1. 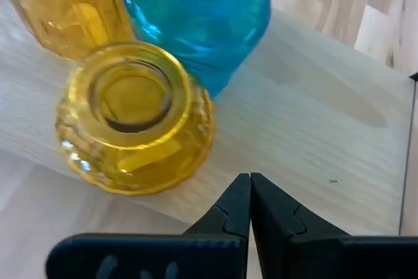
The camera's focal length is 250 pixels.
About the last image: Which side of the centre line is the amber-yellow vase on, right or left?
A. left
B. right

A.

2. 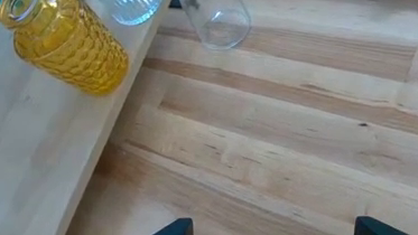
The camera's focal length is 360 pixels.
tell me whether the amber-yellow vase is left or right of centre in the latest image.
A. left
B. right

A.

